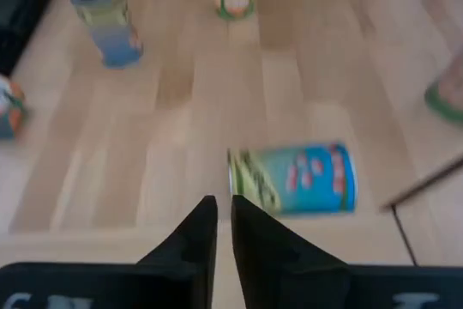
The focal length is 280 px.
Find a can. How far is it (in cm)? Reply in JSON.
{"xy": [295, 179], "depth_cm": 21.9}
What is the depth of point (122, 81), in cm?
39.2
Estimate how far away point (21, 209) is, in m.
0.308
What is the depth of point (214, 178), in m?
0.299
